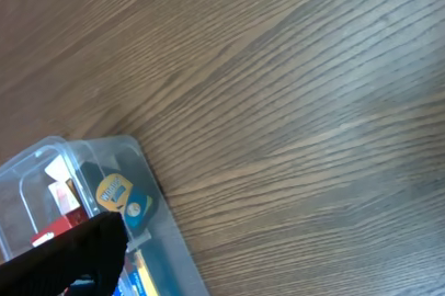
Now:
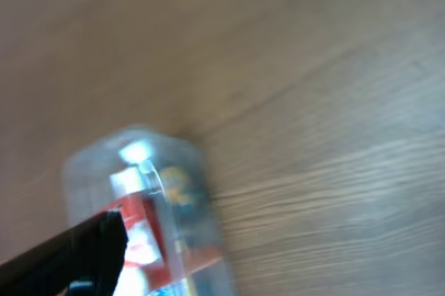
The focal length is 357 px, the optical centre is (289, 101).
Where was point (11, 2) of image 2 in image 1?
out of view
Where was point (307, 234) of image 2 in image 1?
[278, 226]
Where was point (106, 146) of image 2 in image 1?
[25, 165]
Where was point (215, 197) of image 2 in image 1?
[171, 195]
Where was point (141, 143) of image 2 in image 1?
[64, 158]
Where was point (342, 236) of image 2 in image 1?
[317, 226]
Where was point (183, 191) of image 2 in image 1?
[128, 201]
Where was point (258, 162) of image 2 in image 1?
[212, 153]
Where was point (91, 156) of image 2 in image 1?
[7, 176]
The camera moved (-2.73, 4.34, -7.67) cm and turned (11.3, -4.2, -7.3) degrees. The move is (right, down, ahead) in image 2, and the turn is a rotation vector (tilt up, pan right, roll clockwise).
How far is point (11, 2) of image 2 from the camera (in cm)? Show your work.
Match in image 1: out of view, so can't triangulate
Depth ≈ 60.3 cm
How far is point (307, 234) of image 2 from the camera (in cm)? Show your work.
Match in image 1: (278, 226)
Lens distortion: small
With the camera's turn undone = (278, 226) rotated by (-11.3, 4.2, 7.3) degrees = (282, 311)
Parallax in y = 311 − 234 = 77 px
Pixels from centre = 311 − 101 = 210 px
Depth = (focal length × move down − pixels from centre × move ahead) ÷ parallax = (357 × 4.34 − 210 × (-7.67)) ÷ 77 = (1549.38 − (-1610.7)) ÷ 77 = 3160.08 ÷ 77 = 41.0 cm
